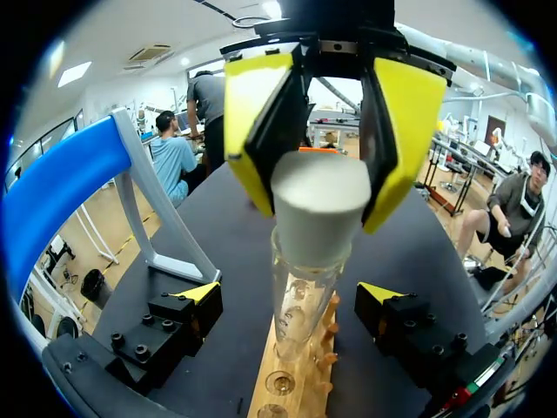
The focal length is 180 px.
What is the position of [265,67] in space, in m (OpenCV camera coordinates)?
(-0.011, -0.072, 0.066)

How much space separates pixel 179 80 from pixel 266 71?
675.6 centimetres

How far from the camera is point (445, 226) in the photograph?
1.458 m

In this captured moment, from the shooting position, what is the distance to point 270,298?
0.808ft

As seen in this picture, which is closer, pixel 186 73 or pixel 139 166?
pixel 139 166

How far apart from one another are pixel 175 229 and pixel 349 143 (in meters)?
4.021

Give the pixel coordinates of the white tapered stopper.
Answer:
(318,214)

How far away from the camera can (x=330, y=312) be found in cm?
18.0

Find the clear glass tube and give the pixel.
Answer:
[299, 296]

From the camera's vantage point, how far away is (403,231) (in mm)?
345

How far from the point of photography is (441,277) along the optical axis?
0.790 ft

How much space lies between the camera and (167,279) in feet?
0.854

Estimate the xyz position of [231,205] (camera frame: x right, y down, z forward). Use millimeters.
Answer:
(-134, -31, 431)

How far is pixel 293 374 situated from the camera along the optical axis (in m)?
0.147

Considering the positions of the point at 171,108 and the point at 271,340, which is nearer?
the point at 271,340

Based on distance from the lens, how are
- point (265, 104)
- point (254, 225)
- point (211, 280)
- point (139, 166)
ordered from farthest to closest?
1. point (254, 225)
2. point (211, 280)
3. point (139, 166)
4. point (265, 104)

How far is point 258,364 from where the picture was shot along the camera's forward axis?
0.168 meters

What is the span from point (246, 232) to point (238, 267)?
0.276ft

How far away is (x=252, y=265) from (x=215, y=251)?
8.0 cm
